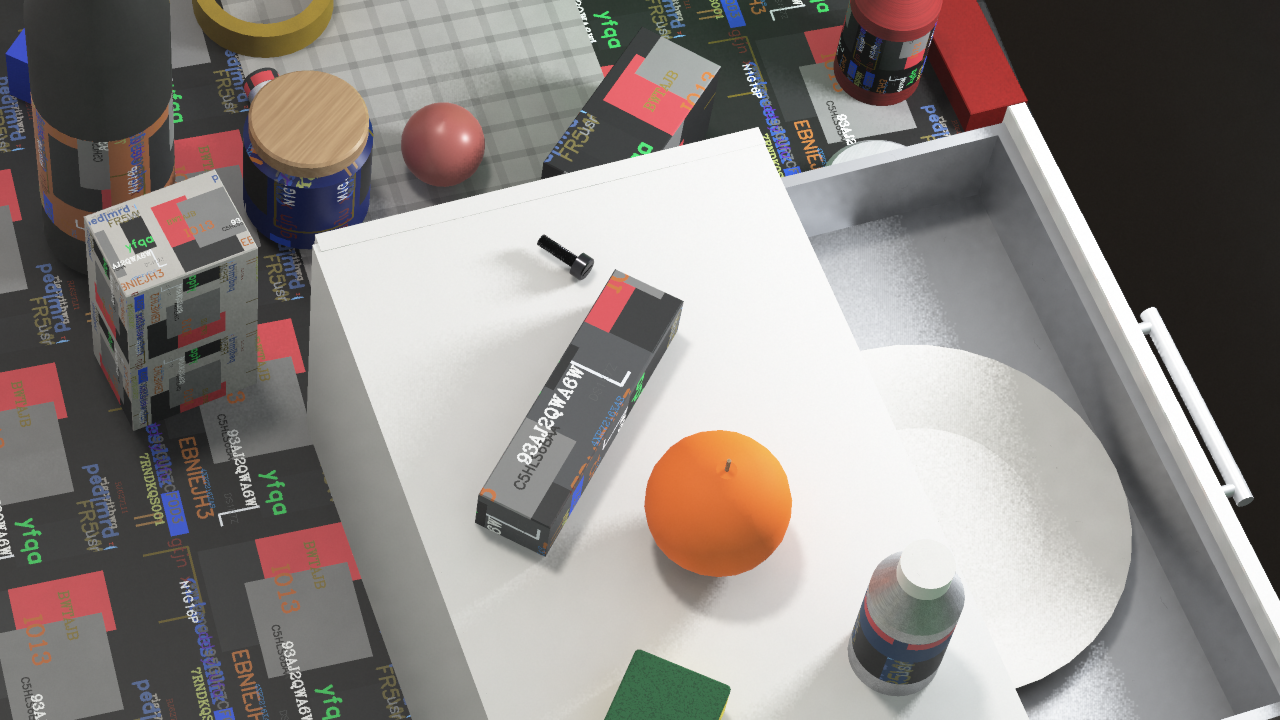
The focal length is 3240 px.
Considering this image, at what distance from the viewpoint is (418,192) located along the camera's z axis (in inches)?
86.41

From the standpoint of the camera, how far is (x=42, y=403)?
6.825ft

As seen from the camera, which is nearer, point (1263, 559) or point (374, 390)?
point (374, 390)

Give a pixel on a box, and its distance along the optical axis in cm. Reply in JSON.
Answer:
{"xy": [578, 413], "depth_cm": 183.2}

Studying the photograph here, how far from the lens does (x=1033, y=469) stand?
1.989m

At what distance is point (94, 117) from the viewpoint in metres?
1.981

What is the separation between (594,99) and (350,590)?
0.374m

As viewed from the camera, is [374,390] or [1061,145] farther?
[1061,145]

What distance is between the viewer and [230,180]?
2.185 metres

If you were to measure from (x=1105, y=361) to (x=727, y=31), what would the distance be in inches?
17.93

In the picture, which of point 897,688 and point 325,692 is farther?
point 325,692

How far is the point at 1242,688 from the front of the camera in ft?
6.243

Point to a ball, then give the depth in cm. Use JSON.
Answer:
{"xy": [442, 144], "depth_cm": 215.5}

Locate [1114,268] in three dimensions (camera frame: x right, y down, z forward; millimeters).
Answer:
(373, -72, 2545)

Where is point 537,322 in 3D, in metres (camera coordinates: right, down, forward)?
(-0.060, -0.022, 1.901)

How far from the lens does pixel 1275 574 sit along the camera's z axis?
7.735 feet

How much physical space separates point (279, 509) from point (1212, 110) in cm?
73.9

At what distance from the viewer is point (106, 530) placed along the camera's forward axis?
203.7 cm

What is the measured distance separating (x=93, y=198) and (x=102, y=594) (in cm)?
25.3
